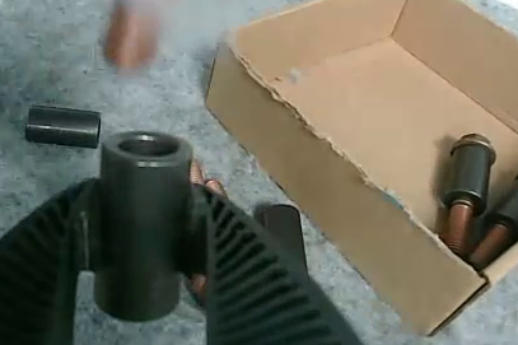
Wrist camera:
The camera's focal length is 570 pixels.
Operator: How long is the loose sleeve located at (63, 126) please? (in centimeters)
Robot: 3.6
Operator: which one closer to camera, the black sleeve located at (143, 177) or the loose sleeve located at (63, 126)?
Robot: black sleeve
